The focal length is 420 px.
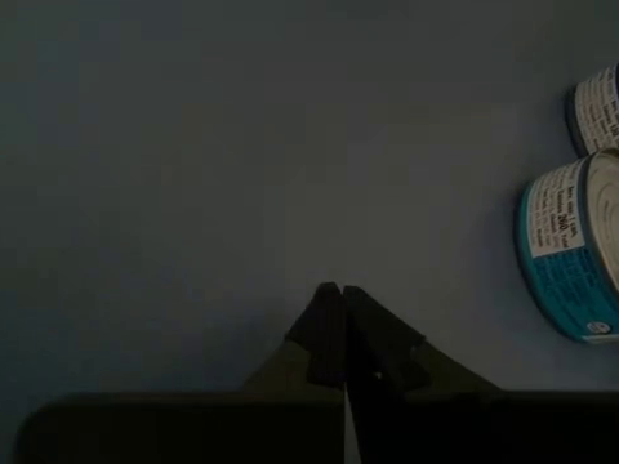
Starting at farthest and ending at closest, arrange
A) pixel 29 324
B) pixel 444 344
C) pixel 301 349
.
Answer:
pixel 444 344 > pixel 29 324 > pixel 301 349

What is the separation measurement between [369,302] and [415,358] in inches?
1.07

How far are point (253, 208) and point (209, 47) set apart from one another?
0.189 ft

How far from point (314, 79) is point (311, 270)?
0.07 meters

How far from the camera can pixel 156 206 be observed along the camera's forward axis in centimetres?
11.6

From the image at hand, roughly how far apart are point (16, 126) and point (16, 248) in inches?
1.24

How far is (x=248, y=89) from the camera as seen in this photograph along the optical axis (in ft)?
0.47

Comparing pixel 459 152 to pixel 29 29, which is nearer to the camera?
pixel 29 29

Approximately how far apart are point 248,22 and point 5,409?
13.8 centimetres

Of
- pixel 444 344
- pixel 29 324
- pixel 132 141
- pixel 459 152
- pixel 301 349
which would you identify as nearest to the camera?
pixel 301 349

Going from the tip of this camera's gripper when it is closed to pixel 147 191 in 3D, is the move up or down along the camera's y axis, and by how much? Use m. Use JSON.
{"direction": "up", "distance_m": 0.031}

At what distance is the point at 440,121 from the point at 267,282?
119 millimetres

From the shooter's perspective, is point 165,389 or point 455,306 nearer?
point 165,389

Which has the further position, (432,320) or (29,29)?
(432,320)

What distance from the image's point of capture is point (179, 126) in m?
0.13

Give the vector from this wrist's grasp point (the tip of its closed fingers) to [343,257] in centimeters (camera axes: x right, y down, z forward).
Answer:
(0.2, -1.1, 3.4)

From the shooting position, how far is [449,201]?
181 mm

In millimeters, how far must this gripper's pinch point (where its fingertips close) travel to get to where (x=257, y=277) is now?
31

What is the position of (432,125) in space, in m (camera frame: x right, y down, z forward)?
(0.056, -0.048, 0.189)

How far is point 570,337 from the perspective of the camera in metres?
0.18

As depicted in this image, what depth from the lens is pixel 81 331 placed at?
0.324 ft

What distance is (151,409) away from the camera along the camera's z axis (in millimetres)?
34

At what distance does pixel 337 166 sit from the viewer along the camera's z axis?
15.4 centimetres

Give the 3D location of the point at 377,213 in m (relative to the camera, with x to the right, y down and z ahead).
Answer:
(0.025, -0.007, 0.157)

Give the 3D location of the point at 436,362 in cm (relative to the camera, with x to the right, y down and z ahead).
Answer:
(2.0, 2.1, 6.6)

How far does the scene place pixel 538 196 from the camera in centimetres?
18.4

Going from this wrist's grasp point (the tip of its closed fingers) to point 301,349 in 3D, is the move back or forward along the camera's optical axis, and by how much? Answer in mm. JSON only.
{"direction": "back", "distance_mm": 39}
